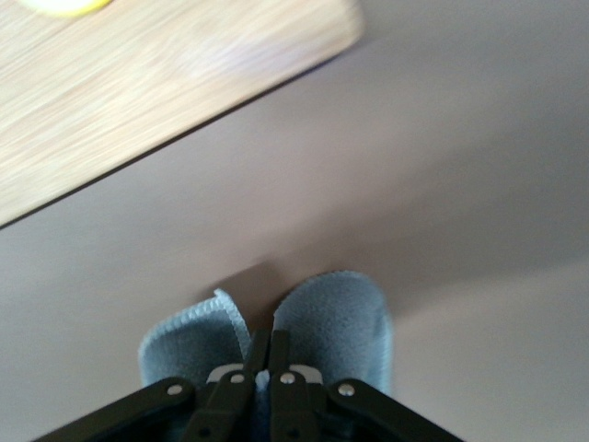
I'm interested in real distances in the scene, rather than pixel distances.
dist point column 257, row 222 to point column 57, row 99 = 103 mm
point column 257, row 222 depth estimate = 184 mm
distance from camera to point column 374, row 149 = 166 mm
